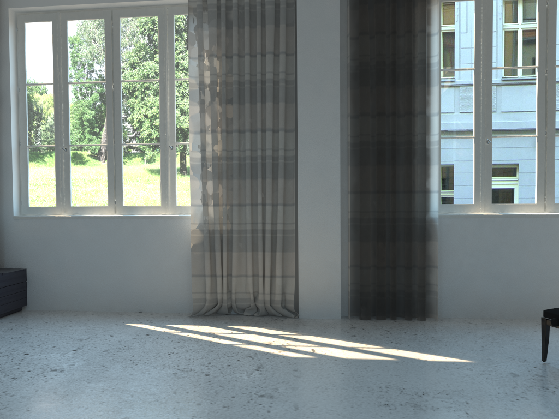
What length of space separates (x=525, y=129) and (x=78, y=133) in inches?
163

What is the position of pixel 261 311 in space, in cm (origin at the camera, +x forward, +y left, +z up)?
(435, 16, -87)

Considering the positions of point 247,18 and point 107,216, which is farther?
point 107,216

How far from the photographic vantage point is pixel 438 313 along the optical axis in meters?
4.17

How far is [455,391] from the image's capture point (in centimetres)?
264

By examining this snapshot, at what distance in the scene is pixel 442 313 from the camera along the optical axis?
14.1 feet

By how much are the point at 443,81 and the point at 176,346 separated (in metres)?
3.20

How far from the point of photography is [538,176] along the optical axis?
14.0ft

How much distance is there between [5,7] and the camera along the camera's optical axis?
465 centimetres

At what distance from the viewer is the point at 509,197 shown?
4.31 metres

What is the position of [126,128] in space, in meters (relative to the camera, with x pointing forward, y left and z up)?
(4.67, 1.47, 0.84)

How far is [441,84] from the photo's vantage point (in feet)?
14.2

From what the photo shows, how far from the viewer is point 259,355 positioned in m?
3.29

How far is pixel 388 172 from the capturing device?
4.27 meters

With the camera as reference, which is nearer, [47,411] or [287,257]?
[47,411]

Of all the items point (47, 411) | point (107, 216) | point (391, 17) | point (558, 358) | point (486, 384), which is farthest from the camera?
point (107, 216)

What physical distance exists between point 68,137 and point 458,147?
3.69 m

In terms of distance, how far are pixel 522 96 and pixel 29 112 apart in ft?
15.2

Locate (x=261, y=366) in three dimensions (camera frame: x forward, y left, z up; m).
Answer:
(3.06, 0.12, -0.96)

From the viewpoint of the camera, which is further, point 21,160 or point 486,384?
point 21,160

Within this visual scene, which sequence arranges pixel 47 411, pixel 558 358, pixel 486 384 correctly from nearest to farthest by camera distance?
pixel 47 411
pixel 486 384
pixel 558 358

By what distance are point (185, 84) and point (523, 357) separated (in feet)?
11.8

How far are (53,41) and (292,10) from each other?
2.35 metres
